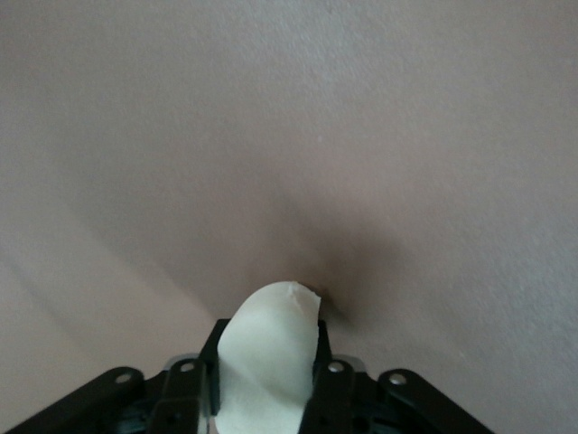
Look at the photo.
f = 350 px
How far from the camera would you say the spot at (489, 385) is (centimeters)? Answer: 14.5
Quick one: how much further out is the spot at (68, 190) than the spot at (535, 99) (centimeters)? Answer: 6.1
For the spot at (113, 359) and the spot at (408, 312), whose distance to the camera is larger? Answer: spot at (113, 359)
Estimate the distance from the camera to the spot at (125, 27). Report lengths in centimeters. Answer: 15.5
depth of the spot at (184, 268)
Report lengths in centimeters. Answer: 17.3
